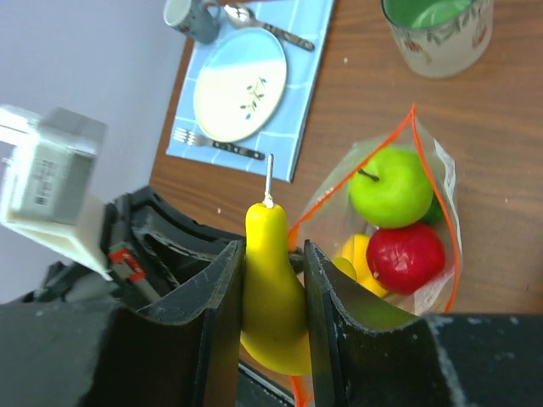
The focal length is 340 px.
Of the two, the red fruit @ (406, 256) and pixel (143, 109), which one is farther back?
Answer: My answer is pixel (143, 109).
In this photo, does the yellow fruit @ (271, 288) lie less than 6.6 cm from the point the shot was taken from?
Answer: no
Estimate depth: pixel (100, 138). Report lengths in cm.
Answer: Around 14.7 cm.
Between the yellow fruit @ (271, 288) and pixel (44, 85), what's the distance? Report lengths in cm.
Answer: Straight line: 62.5 cm.
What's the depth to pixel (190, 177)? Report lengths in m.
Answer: It's about 0.651 m away.
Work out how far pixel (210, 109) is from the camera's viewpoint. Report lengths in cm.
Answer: Pixel (210, 109) sits about 62.4 cm away.
